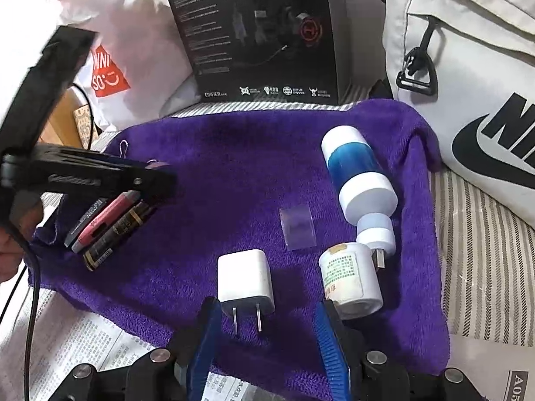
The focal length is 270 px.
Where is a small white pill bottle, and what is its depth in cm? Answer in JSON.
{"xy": [348, 281], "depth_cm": 12.0}
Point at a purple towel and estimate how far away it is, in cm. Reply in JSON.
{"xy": [245, 158], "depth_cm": 24.1}
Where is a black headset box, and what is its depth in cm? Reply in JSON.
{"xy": [258, 23], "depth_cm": 23.7}
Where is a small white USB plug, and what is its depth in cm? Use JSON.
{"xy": [376, 237], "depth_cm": 13.7}
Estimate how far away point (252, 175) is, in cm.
22.3
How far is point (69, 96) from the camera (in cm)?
61.4
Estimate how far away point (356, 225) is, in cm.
16.1
